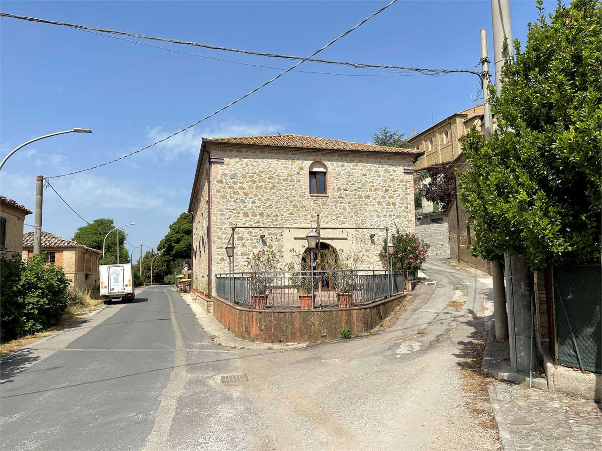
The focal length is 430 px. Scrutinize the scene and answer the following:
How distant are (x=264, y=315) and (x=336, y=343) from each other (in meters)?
1.95

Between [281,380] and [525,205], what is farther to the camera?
[281,380]

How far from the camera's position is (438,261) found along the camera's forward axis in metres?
30.6

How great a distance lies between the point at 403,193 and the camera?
21.5 m

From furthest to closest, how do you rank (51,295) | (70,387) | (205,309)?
(205,309)
(51,295)
(70,387)

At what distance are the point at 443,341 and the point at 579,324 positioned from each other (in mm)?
4782

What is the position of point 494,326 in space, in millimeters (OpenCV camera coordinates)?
(5001, 2613, 11172)

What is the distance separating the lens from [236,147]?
62.4 ft

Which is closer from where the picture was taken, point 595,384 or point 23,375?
point 595,384

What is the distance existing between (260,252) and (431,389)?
12.6 m

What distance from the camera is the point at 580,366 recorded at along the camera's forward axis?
18.5 feet

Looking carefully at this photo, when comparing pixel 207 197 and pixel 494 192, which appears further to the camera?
pixel 207 197

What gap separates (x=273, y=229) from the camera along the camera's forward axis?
63.2 ft

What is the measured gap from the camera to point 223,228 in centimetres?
1861

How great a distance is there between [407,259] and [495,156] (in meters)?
12.8

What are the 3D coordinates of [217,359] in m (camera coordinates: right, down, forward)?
(-1.86, 2.99, 9.63)

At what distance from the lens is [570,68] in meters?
5.66

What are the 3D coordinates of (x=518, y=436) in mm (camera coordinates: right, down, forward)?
(2298, 2233, 4566)

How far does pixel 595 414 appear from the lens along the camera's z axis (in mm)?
5012

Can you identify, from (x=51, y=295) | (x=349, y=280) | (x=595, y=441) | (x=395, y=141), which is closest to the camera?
(x=595, y=441)

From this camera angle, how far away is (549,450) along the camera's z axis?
4.16 m

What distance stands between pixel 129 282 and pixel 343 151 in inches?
674

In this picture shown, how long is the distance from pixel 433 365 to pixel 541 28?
5.88 metres
